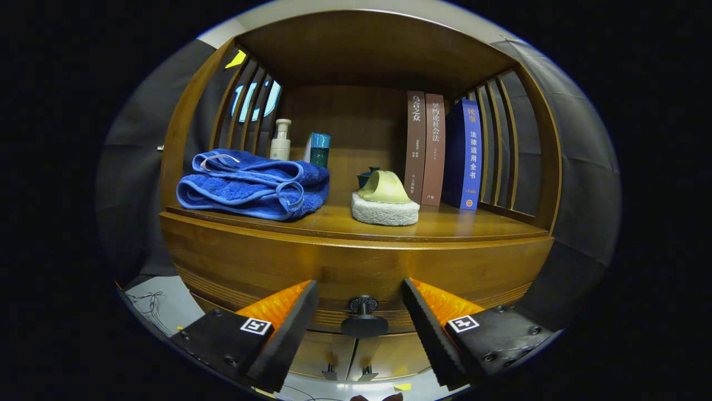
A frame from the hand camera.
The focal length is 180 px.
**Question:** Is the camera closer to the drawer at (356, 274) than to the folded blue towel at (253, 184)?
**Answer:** yes

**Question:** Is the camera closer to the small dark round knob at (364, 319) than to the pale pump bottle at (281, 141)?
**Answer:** yes

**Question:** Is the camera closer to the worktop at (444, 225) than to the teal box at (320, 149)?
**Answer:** yes

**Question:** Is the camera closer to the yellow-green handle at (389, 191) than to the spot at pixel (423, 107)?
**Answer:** yes

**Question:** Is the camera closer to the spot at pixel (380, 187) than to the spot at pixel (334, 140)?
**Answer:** yes

